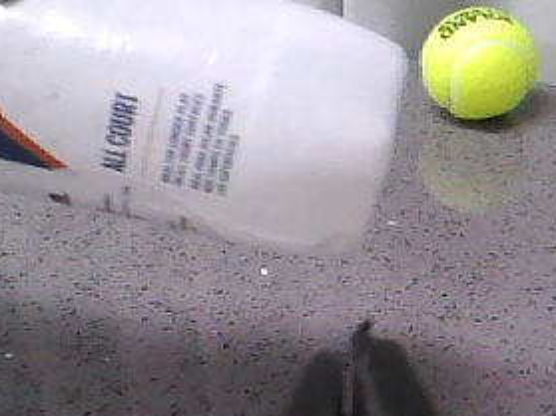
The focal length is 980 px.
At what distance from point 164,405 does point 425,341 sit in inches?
4.35

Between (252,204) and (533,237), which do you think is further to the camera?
(533,237)

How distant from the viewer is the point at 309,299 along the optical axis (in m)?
0.44

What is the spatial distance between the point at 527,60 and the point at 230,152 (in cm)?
36.2

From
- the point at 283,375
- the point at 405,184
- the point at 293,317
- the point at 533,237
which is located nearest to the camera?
the point at 283,375

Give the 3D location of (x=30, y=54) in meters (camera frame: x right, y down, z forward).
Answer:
(-0.062, -0.039, 0.249)

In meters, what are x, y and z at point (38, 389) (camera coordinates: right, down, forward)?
(-0.094, 0.071, 0.402)

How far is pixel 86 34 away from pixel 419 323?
0.23m

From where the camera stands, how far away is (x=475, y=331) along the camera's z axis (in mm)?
419

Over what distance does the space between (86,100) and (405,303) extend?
0.23 m

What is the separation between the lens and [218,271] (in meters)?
0.47

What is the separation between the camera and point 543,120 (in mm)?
589

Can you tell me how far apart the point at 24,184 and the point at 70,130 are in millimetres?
24

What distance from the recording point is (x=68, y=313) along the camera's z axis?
0.44 metres

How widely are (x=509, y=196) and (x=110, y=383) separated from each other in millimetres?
231

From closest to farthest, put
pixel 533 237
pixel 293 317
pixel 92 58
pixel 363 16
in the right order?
1. pixel 92 58
2. pixel 293 317
3. pixel 533 237
4. pixel 363 16

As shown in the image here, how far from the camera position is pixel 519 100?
0.58m

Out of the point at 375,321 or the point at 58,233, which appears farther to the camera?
the point at 58,233

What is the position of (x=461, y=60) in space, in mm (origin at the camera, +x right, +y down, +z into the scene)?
(105, -85, 555)

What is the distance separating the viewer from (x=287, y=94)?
9.62 inches

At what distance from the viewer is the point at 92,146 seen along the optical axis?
251 millimetres

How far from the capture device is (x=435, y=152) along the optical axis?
560mm

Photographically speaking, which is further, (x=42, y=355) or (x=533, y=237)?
(x=533, y=237)
